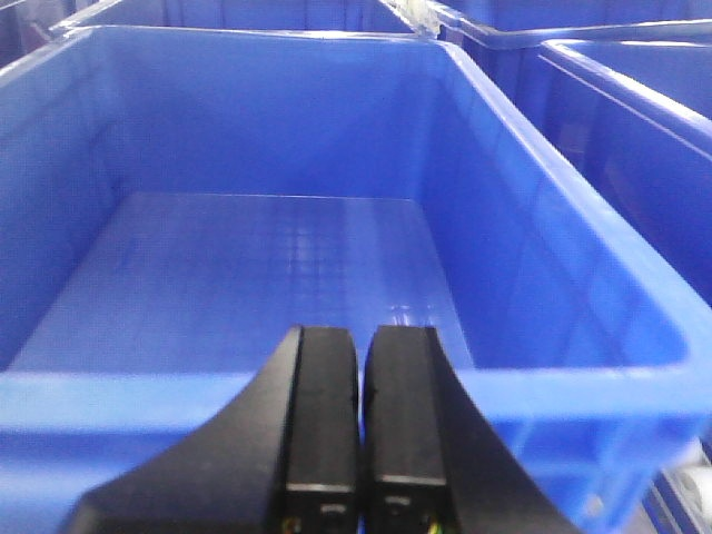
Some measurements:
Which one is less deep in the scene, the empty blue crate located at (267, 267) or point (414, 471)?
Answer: point (414, 471)
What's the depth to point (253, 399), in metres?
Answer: 0.091
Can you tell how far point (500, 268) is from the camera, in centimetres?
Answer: 32.0
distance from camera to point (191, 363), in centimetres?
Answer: 35.8
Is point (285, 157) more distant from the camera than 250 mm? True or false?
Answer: True.
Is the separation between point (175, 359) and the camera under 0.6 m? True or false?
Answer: True.
